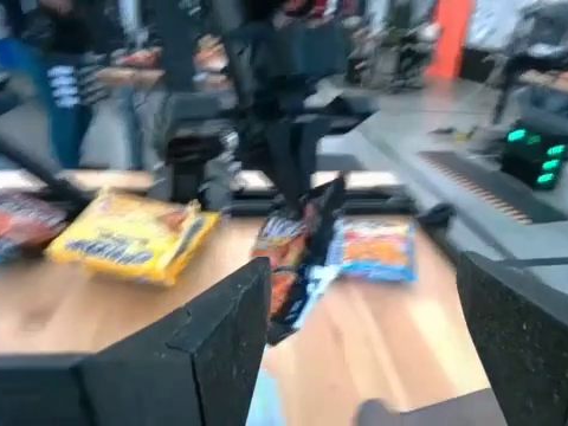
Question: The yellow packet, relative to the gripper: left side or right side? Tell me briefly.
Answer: Looks like left.

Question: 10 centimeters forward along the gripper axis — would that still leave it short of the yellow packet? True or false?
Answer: true

